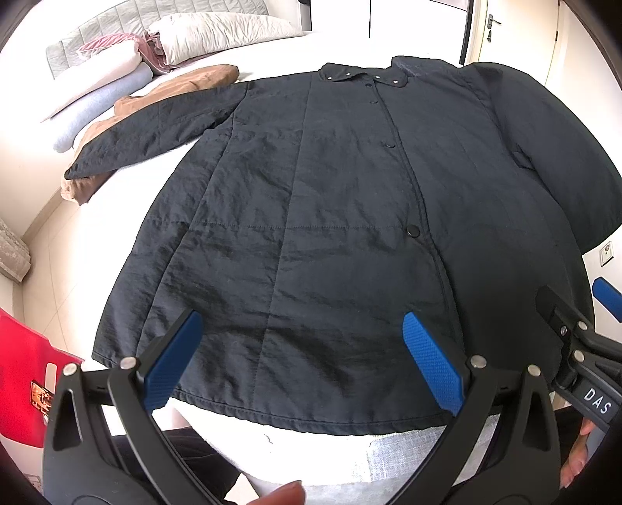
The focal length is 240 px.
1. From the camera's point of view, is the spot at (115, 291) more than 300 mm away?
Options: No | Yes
No
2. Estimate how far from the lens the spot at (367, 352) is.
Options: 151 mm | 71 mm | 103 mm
151 mm
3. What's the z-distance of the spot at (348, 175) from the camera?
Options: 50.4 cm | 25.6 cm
25.6 cm
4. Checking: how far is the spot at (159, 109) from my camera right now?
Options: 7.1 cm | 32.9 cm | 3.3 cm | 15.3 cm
32.9 cm
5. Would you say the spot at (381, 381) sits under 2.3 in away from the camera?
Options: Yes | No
No
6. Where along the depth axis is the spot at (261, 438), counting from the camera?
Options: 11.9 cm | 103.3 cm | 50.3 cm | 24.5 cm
11.9 cm
